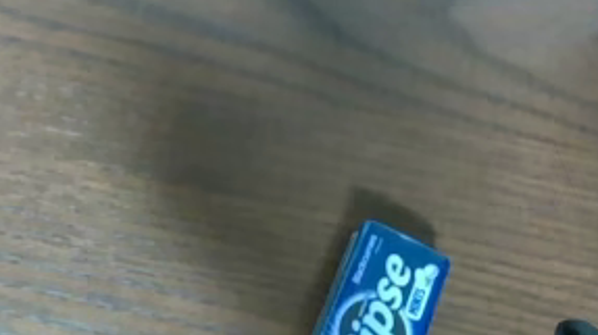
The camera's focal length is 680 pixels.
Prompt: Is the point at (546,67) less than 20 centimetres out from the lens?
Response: No

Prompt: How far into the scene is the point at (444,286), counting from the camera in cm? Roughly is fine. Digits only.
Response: 30

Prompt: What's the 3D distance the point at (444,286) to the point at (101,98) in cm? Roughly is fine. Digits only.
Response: 17

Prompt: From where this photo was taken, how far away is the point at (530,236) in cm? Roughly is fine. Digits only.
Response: 32

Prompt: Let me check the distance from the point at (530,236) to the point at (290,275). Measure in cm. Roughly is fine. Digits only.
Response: 11

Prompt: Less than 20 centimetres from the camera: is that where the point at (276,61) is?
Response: No

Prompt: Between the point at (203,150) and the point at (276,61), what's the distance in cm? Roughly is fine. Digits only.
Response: 6

